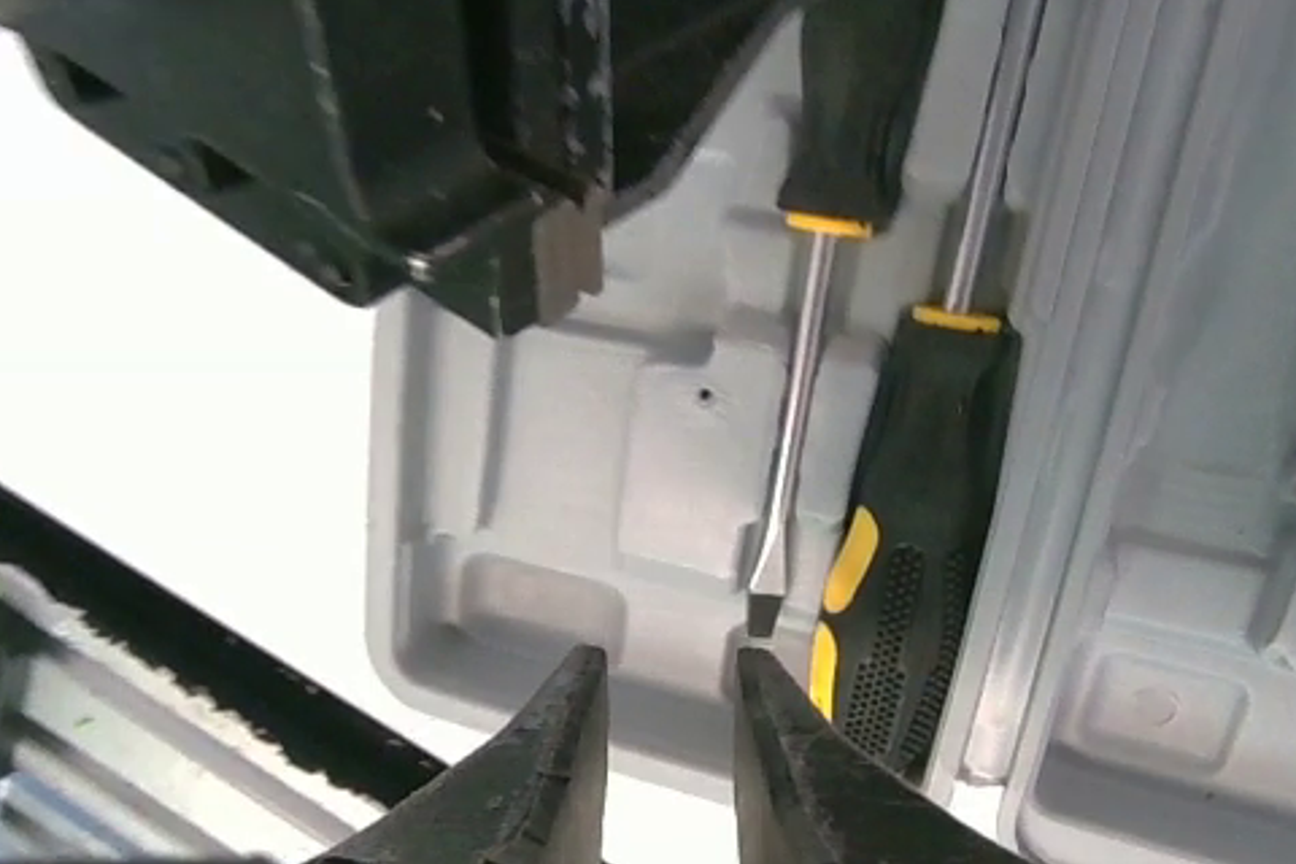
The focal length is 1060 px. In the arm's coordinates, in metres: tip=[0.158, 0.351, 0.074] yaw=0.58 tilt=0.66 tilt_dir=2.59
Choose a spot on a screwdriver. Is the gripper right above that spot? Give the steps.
Screwdriver: pixel (897, 598)
Where the gripper would land: (750, 560)
Offset right in the picture ≈ 0.028 m
Offset up in the picture ≈ -0.001 m
Picture right, in the arm's axes = (cos(yaw), sin(yaw)) = (cos(0.58), sin(0.58)) = (0.836, 0.548)
Picture up, in the arm's axes = (-sin(yaw), cos(yaw)) = (-0.548, 0.836)
Move = offset right × picture right + offset up × picture up = 0.028 × (0.836, 0.548) + (-0.001) × (-0.548, 0.836) = (0.024, 0.015) m
Target = tip + move = (0.158, 0.351) + (0.024, 0.015) = (0.182, 0.366) m
Distance to move = √(0.024² + 0.015²) = 0.028 m
Lined up (within 0.02 m)? 0.028 ≥ 0.02, so no
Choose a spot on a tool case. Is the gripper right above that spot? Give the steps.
Tool case: pixel (1251, 646)
Where the gripper would land: (750, 560)
Offset right in the picture ≈ 0.087 m
Offset up in the picture ≈ -0.010 m
Picture right, in the arm's axes = (cos(yaw), sin(yaw)) = (cos(0.58), sin(0.58)) = (0.836, 0.548)
Picture up, in the arm's axes = (-sin(yaw), cos(yaw)) = (-0.548, 0.836)
Move = offset right × picture right + offset up × picture up = 0.087 × (0.836, 0.548) + (-0.010) × (-0.548, 0.836) = (0.078, 0.039) m
Target = tip + move = (0.158, 0.351) + (0.078, 0.039) = (0.236, 0.390) m
Distance to move = √(0.078² + 0.039²) = 0.087 m
Lined up (within 0.02 m)? 0.087 ≥ 0.02, so no
